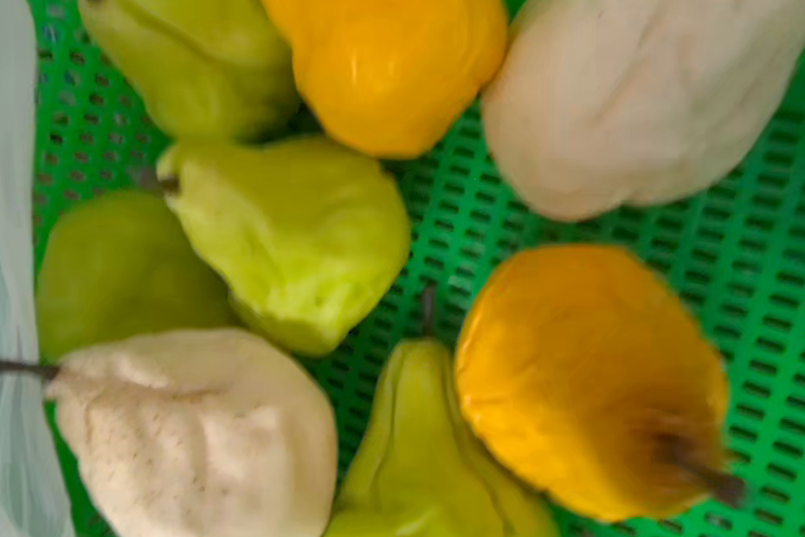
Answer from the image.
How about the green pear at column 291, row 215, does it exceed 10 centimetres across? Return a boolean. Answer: False
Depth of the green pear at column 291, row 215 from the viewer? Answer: 168 millimetres.
